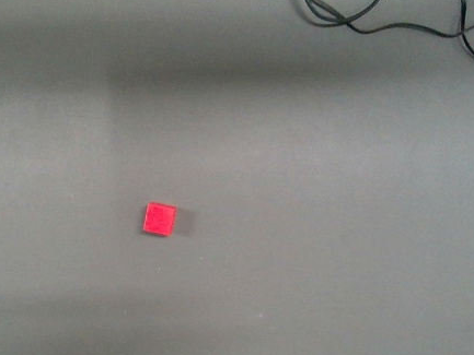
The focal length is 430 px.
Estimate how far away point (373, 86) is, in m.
0.552
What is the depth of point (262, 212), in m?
0.579
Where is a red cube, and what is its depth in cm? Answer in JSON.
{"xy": [160, 219], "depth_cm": 55.1}
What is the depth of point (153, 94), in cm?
56.7
